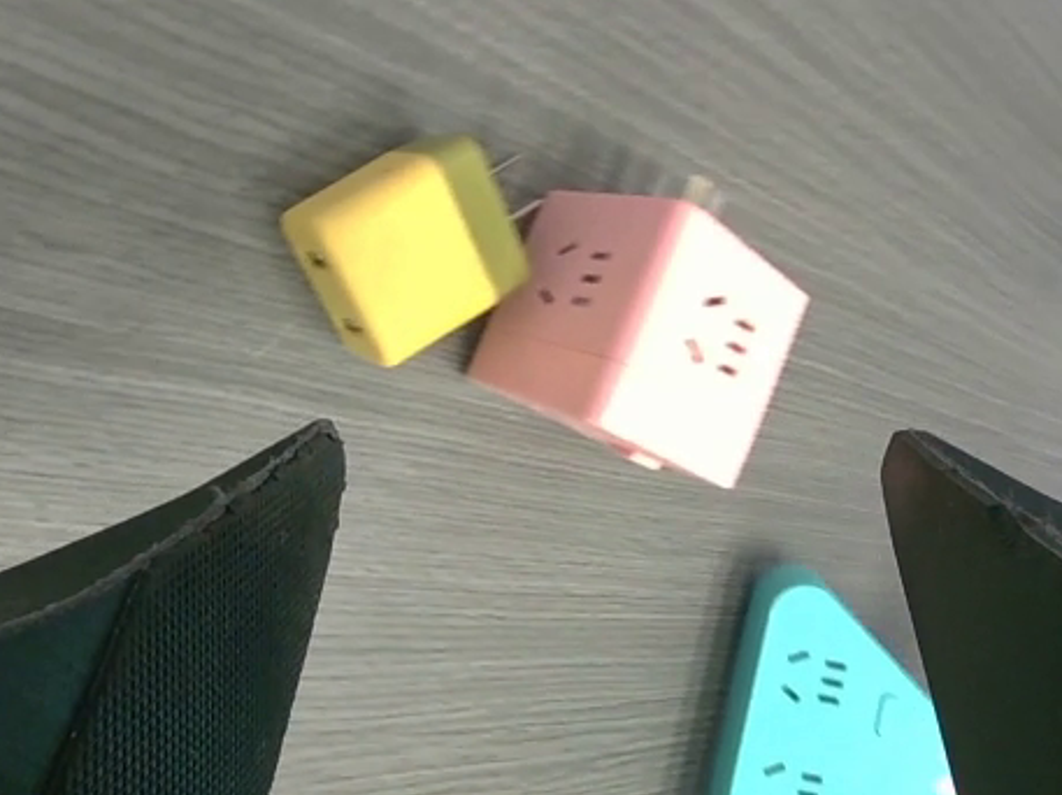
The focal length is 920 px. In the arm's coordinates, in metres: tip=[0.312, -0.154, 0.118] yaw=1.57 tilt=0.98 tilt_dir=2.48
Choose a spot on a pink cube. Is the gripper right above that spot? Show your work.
Pink cube: pixel (651, 335)
Spot straight below the gripper: (358, 364)
Gap right in the picture ≈ 0.052 m
Gap up in the picture ≈ 0.007 m
Picture right, in the arm's axes = (cos(yaw), sin(yaw)) = (cos(1.57), sin(1.57)) = (0.001, 1.000)
Picture up, in the arm's axes = (-sin(yaw), cos(yaw)) = (-1.000, 0.001)
Move = gap right · picture right + gap up · picture up = 0.052 · (0.001, 1.000) + 0.007 · (-1.000, 0.001) = (-0.007, 0.052) m
New position = tip + move = (0.312, -0.154) + (-0.007, 0.052) = (0.305, -0.102) m
Length of the move = √((-0.007)² + 0.052²) = 0.052 m
Lined up (within 0.02 m)? 0.052 ≥ 0.02, so no
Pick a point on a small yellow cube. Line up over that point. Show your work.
Small yellow cube: pixel (403, 247)
Spot straight below the gripper: (358, 364)
Gap right in the picture ≈ 0.005 m
Gap up in the picture ≈ 0.028 m
Picture right, in the arm's axes = (cos(yaw), sin(yaw)) = (cos(1.57), sin(1.57)) = (0.001, 1.000)
Picture up, in the arm's axes = (-sin(yaw), cos(yaw)) = (-1.000, 0.001)
Move = gap right · picture right + gap up · picture up = 0.005 · (0.001, 1.000) + 0.028 · (-1.000, 0.001) = (-0.028, 0.005) m
New position = tip + move = (0.312, -0.154) + (-0.028, 0.005) = (0.284, -0.149) m
Length of the move = √((-0.028)² + 0.005²) = 0.028 m
Already lined up (within 0.02 m)? 0.028 ≥ 0.02, so no
